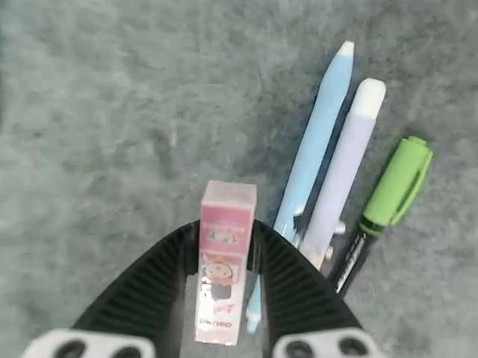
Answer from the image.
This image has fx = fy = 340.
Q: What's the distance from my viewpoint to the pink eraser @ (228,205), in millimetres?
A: 113 millimetres or so.
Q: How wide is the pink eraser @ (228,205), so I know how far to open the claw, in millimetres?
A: Probably around 17 millimetres.
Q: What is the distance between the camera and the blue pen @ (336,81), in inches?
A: It's 5.6 inches away.
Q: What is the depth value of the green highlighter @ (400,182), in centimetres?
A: About 15.5 centimetres.
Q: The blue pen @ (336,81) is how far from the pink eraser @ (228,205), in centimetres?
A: Estimated: 7.3 centimetres.
